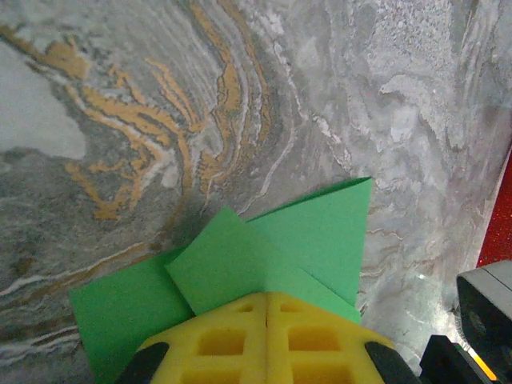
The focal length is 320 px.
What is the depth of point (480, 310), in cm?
12.7
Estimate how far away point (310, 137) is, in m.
0.091
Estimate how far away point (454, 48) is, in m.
0.151
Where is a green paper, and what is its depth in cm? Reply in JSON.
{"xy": [130, 304], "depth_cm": 6.4}
